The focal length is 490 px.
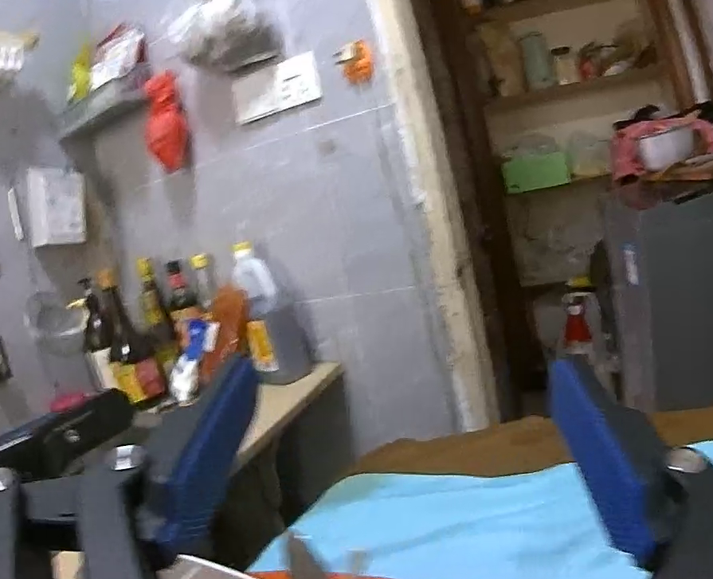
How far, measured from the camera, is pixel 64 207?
0.877 metres

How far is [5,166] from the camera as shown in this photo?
805mm

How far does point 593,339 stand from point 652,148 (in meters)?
0.716

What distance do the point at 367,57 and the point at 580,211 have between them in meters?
1.415

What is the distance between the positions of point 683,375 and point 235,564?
43.01 inches

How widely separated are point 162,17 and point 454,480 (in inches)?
39.37

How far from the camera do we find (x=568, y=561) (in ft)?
0.967

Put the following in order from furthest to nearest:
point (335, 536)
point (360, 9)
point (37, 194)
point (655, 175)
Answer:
point (655, 175) > point (37, 194) > point (360, 9) > point (335, 536)

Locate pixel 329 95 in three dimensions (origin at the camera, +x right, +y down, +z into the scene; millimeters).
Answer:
(-49, -322, 773)

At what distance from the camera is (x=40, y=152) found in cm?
88.6

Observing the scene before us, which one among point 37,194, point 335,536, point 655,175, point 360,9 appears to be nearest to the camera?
point 335,536

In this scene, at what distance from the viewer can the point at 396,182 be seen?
0.773 meters

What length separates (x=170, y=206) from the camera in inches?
38.23

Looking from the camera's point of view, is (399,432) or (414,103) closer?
(414,103)

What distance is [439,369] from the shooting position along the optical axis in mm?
832

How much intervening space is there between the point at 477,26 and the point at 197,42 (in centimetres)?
146.2

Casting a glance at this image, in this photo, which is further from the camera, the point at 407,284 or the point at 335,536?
the point at 407,284

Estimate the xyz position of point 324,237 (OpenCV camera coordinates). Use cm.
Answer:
(-5.6, -8.9, 84.7)

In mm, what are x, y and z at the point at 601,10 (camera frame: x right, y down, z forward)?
(1019, -1151, 1617)

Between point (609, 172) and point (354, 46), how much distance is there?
55.59 inches

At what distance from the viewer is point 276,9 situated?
0.764 m

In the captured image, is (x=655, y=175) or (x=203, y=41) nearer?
(x=203, y=41)

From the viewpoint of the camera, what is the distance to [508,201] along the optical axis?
1923 mm
